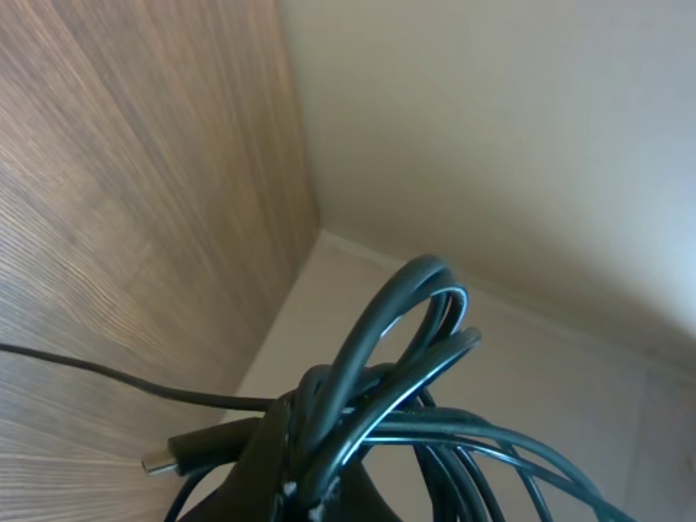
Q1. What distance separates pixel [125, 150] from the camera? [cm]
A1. 36.8 cm

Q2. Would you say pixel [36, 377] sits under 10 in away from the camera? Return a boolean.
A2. False

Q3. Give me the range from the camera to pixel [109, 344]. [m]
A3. 0.438 m

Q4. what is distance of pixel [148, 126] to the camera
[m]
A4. 0.384 m

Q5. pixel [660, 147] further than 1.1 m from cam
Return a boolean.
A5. False

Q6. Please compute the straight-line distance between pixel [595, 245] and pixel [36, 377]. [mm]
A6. 692 mm

